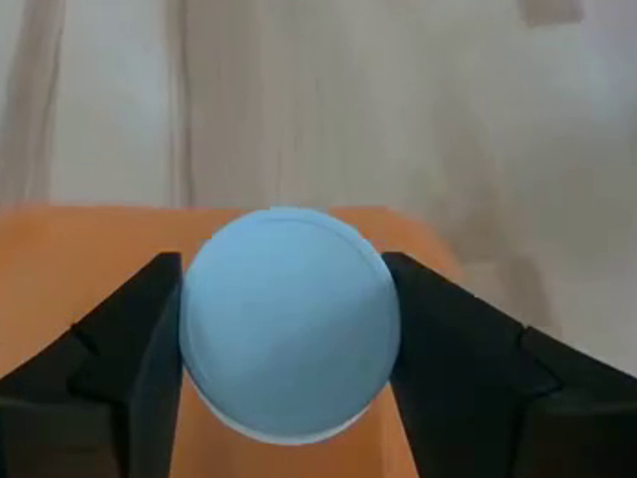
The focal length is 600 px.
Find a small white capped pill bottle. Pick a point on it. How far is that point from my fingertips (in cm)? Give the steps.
Where the fingertips would meet: at (295, 287), depth: about 10.9 cm
Small white capped pill bottle: at (289, 323), depth: about 9.2 cm
Forward = object depth - fingertip depth = 9.2 - 10.9 = -1.7 cm
Right of the fingertips: about -0.3 cm
Down from the fingertips: about 0.3 cm
Total distance = sqrt(forward^2 + right^2 + down^2) = sqrt((-1.7)^2 + (-0.3)^2 + 0.3^2) = 1.8 cm
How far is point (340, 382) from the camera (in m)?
0.089
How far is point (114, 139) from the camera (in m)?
0.238
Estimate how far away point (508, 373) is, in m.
0.064
